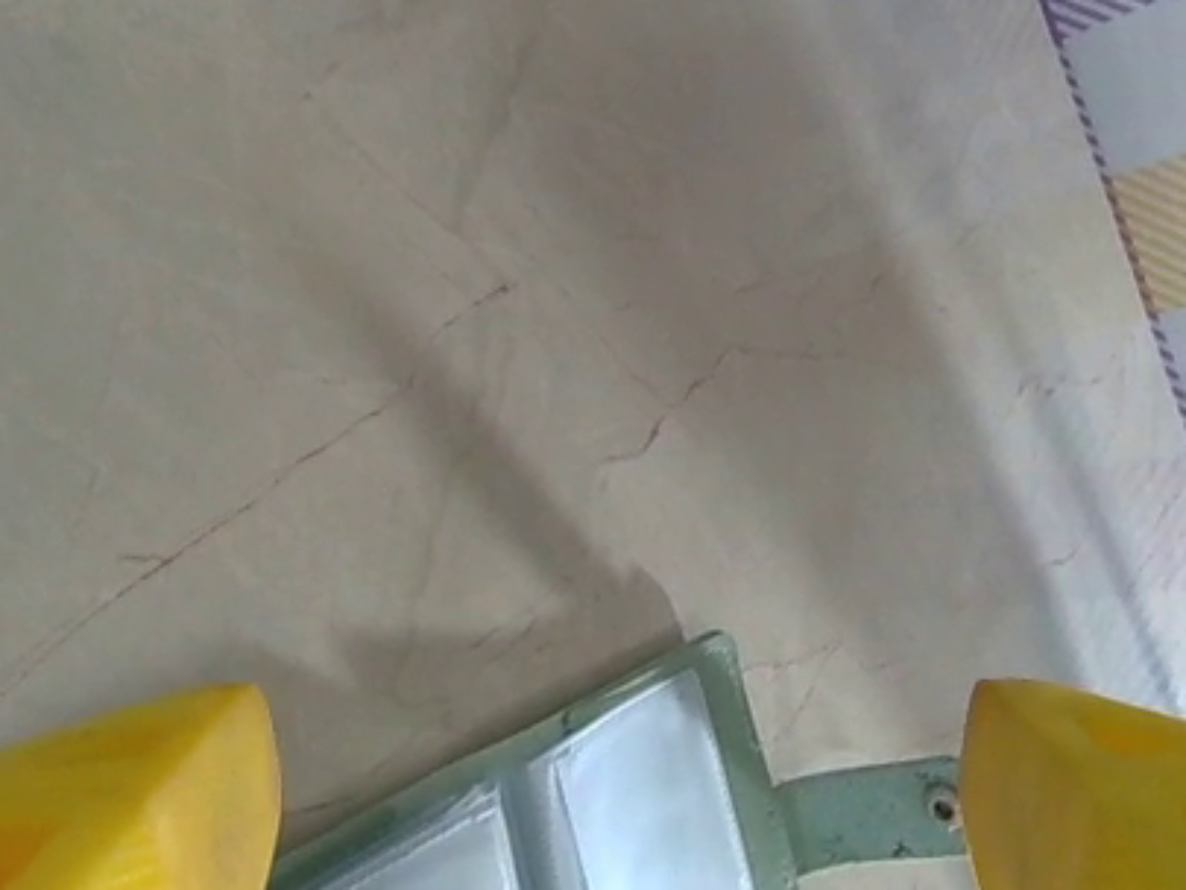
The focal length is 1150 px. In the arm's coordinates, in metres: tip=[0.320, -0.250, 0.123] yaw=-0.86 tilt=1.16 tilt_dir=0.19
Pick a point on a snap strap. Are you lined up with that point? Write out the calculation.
Snap strap: pixel (874, 812)
Going straight down, the gripper lands at: (37, 800)
Error right in the image ≈ 0.179 m
Error up in the image ≈ 0.004 m
Image right, in the arm's axes = (cos(yaw), sin(yaw)) = (cos(-0.86), sin(-0.86)) = (0.652, -0.758)
Image up, in the arm's axes = (-sin(yaw), cos(yaw)) = (0.758, 0.652)
Move = error right · image right + error up · image up = 0.179 · (0.652, -0.758) + 0.004 · (0.758, 0.652) = (0.120, -0.133) m
Goal = tip + move = (0.320, -0.250) + (0.120, -0.133) = (0.440, -0.383) m
Length of the move = √(0.120² + (-0.133)²) = 0.179 m
Lined up (within 0.02 m)? 0.179 ≥ 0.02, so no
